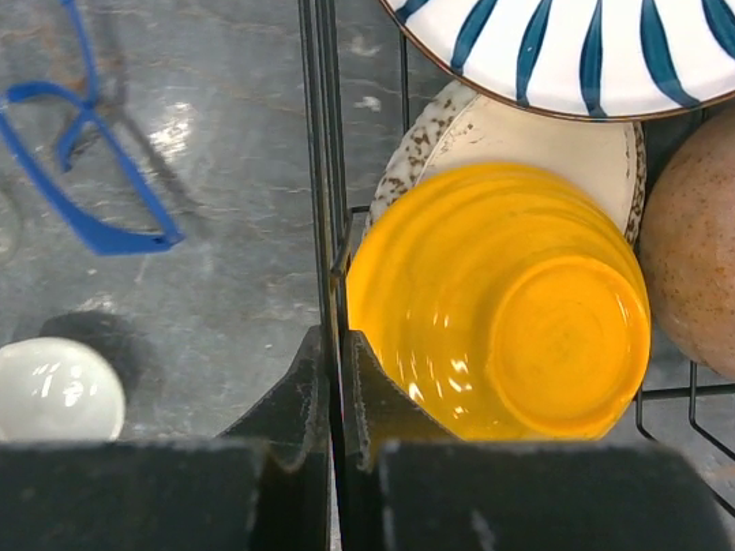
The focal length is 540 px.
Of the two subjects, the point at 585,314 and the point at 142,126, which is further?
the point at 142,126

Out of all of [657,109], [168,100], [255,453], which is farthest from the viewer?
[168,100]

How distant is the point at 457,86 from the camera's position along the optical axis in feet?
0.69

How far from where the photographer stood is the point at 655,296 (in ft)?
0.72

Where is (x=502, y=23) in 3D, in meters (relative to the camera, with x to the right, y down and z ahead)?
(0.049, -0.092, 0.194)

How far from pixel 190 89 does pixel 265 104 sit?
34 millimetres

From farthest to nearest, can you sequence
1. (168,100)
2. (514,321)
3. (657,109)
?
(168,100) → (657,109) → (514,321)

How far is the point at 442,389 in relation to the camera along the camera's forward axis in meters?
0.17

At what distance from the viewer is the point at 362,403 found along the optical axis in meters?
0.09

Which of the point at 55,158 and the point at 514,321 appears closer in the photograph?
the point at 514,321

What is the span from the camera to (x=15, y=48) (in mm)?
228

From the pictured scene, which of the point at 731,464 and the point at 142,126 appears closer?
the point at 142,126

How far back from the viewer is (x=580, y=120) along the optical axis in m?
0.20

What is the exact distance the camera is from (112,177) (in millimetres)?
243

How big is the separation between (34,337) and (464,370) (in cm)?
21.4

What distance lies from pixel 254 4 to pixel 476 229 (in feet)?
0.47

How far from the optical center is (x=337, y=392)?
0.10 m

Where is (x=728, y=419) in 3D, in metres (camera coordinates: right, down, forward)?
(0.191, 0.076, 0.287)

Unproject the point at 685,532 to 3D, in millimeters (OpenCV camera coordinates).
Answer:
(19, 15, 32)

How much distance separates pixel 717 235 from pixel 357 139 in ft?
0.49

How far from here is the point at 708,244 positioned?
197 millimetres

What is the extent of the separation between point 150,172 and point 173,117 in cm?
2.7

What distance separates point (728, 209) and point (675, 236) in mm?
20
